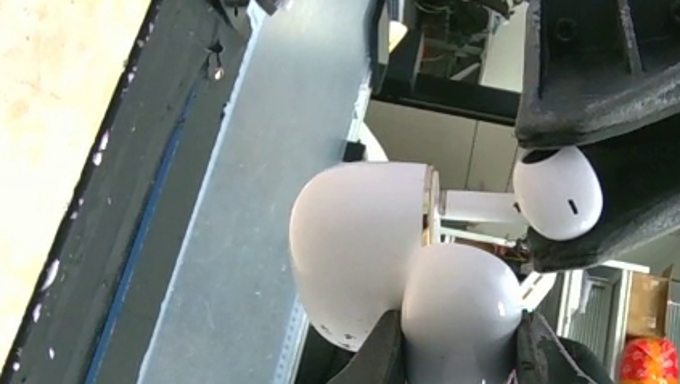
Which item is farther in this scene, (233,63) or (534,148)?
(233,63)

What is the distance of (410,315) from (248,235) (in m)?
0.483

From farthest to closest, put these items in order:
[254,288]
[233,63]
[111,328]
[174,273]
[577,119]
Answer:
1. [254,288]
2. [233,63]
3. [174,273]
4. [111,328]
5. [577,119]

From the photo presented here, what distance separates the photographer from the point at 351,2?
807 mm

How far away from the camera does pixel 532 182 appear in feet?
0.408

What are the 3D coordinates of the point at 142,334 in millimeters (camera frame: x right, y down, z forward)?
(-114, 85, 432)

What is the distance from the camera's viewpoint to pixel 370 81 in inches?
40.38

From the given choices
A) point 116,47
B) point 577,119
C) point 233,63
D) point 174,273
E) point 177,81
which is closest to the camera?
point 577,119

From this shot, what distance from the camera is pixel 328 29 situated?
2.405ft

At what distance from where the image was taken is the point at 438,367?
123 mm

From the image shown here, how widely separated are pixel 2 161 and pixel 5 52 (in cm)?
4.2

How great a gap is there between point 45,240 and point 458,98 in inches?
192.46

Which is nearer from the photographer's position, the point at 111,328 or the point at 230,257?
the point at 111,328

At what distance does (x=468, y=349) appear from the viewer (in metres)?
0.121

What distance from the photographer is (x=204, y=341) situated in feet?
1.767

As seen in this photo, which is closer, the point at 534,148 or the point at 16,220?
the point at 534,148

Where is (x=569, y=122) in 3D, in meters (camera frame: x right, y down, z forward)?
(0.042, -0.013, 0.124)

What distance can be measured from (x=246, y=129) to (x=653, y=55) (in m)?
0.412

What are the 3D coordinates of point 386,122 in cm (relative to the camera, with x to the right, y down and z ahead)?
(33.6, -47.0, 483.5)

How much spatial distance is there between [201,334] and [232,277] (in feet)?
0.195

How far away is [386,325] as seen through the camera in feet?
0.440

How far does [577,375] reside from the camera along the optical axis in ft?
0.343

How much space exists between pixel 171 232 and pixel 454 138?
449.0 cm
